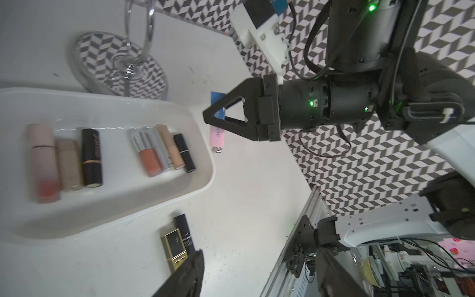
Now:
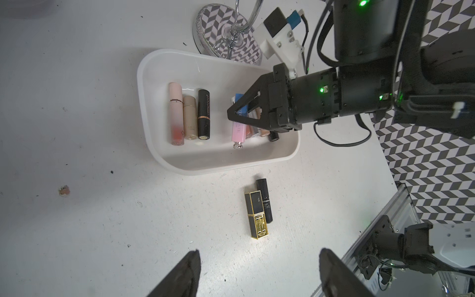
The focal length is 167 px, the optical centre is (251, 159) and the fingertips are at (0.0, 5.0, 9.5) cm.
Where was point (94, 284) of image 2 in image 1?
out of view
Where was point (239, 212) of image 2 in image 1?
[155, 260]
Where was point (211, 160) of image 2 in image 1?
[108, 211]
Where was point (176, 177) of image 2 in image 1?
[51, 244]
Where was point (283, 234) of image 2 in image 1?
[212, 265]
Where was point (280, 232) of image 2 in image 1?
[208, 264]
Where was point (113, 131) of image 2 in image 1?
out of view
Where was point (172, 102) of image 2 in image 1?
[35, 150]
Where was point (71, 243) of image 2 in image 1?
out of view
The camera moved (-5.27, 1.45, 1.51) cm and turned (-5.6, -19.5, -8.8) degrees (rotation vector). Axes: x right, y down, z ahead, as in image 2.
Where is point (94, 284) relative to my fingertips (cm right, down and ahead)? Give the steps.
Same point in image 1: out of view, so can't triangulate
Depth: about 19.8 cm
Right of the camera: about -18.9 cm
Down from the camera: about 14.0 cm
Offset = (right, down, depth) - fingertips = (-18.9, 14.0, 19.8) - (0.0, 5.0, 9.5) = (-18.9, 9.0, 10.3) cm
Between the fingers? no
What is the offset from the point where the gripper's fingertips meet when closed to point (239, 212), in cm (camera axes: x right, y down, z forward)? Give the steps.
Same point in image 1: (155, 260)
Lens distortion: small
Corrected for the turn = (155, 260) rotated by (5.6, 19.5, 8.8) degrees = (212, 219)
Shift in x = 212 - 239 = -27 px
Pixels from centre = 212 - 251 = -39 px
Depth = (focal length * move right - pixels from centre * move ahead) / shift = (167 * (-5.27) - (-39) * 1.51) / (-27) = (-880.09 - (-58.89)) / (-27) = -821.2 / (-27) = 30.4 cm
Right of the camera: about -2.3 cm
Down from the camera: about 9.2 cm
Offset = (right, down, depth) - fingertips = (-2.3, 9.2, 30.4) - (0.0, 5.0, 9.5) = (-2.3, 4.2, 20.9) cm
Between the fingers? no
